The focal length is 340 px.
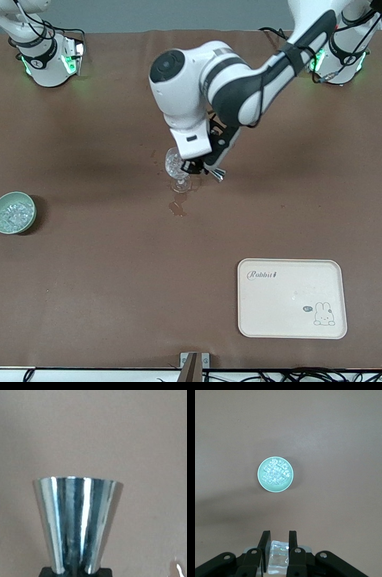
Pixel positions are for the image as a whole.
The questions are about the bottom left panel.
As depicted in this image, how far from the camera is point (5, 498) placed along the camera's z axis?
0.374 meters

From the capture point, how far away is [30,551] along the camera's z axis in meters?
0.370

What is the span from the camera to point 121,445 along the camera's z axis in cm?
37.2

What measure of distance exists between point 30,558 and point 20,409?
167mm

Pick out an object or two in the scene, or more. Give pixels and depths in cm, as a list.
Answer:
- shiny metal jigger [75, 523]: 13.8 cm

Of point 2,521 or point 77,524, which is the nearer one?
point 77,524

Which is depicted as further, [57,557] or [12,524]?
[12,524]

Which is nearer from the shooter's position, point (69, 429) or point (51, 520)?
point (51, 520)

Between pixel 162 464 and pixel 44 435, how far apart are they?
136 mm

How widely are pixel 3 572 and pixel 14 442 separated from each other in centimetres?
14.5

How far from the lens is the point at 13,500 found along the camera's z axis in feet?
1.225

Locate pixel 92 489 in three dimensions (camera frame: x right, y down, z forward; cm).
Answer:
(0.0, 0.2, 13.6)

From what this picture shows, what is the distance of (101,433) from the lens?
37.3cm

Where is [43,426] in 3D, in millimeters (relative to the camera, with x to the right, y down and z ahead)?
(-56, -64, 376)

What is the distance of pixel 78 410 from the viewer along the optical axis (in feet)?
1.233

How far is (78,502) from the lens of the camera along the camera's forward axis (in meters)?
0.136

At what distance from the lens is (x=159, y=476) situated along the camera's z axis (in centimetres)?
36.8

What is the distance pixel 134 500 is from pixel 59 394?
0.480 ft
